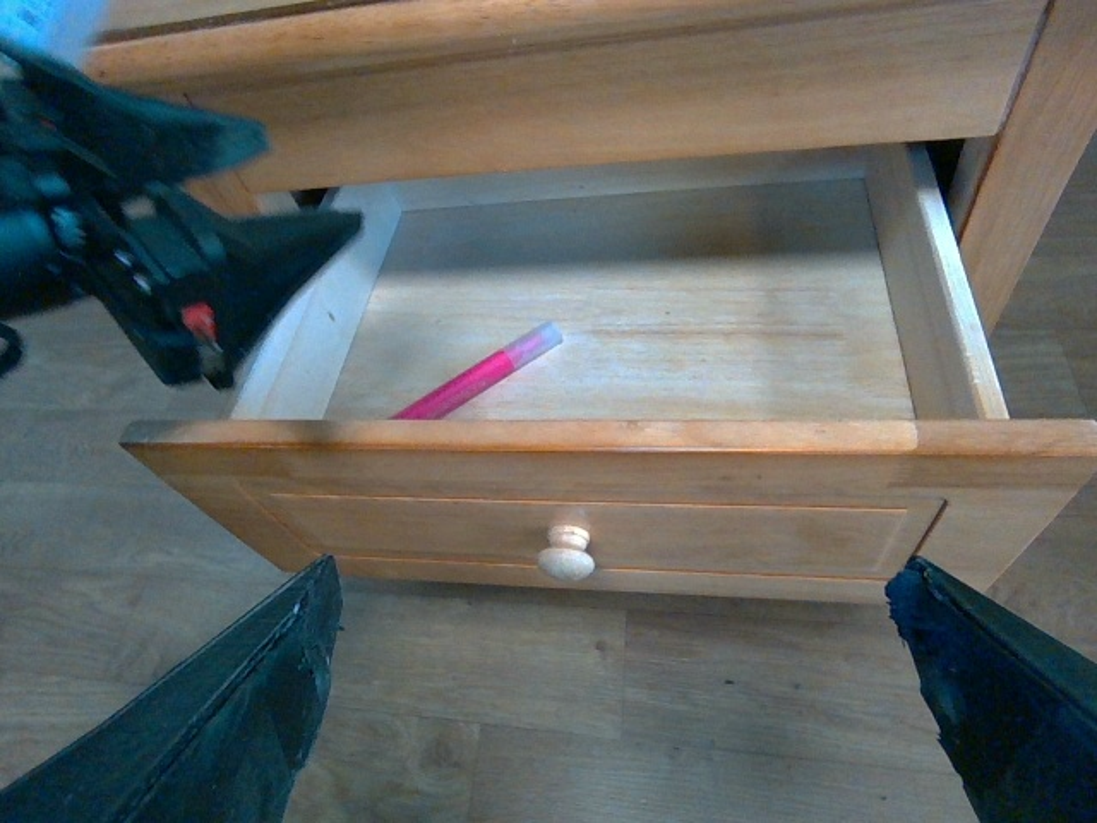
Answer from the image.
Does the round knob span more than 1 cm in width?
Yes.

The round knob remains still. In the picture, must the drawer at x=707, y=326 travel down or up to get to it?
Down.

